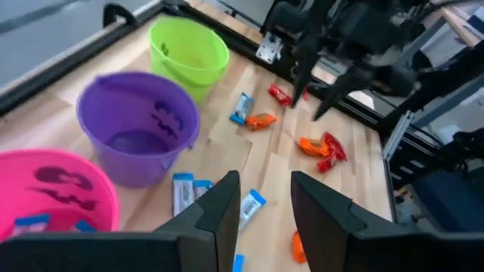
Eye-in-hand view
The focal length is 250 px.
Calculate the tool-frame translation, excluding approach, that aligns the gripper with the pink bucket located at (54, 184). left 8.9 in; down 3.5 in
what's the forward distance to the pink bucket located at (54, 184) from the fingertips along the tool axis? 5.7 in
